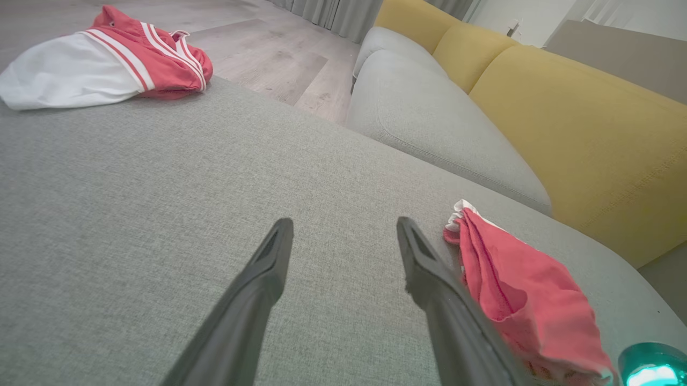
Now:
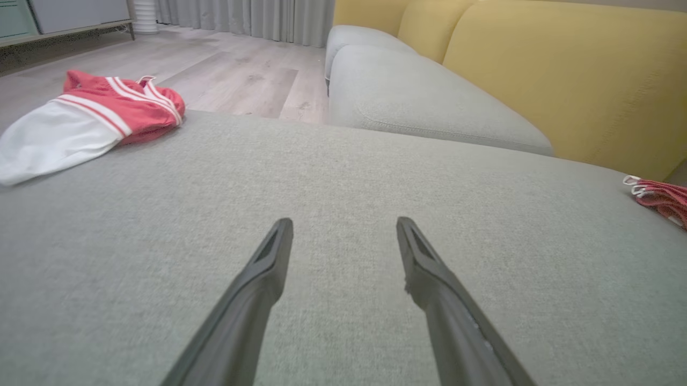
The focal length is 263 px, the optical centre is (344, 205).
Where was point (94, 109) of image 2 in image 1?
[121, 53]
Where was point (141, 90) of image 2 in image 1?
[173, 45]
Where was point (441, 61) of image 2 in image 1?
[468, 91]
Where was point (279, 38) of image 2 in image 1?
[317, 22]
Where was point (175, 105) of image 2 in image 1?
[203, 70]
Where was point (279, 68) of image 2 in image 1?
[310, 52]
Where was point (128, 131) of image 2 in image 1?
[150, 85]
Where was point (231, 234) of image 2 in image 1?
[231, 222]
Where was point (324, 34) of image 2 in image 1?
[363, 30]
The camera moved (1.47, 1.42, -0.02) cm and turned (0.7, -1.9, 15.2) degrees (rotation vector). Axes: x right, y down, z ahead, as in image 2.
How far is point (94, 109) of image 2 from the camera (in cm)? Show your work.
Same point in image 1: (121, 53)
Lens distortion: too large to triangulate
Estimated depth ≈ 27.1 cm
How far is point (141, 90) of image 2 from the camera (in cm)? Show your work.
Same point in image 1: (173, 45)
Lens distortion: small
Without the rotation = (173, 45) rotated by (-0.7, 1.9, -15.2) degrees = (152, 101)
Shift in x = 152 − 141 = 11 px
Pixels from centre = 152 − 344 = -192 px
Depth = (focal length × move right − pixels from centre × move ahead) ÷ shift = (263 × 1.47 − (-192) × (-0.02)) ÷ 11 = (386.61 − 3.84) ÷ 11 = 382.77 ÷ 11 = 34.8 cm
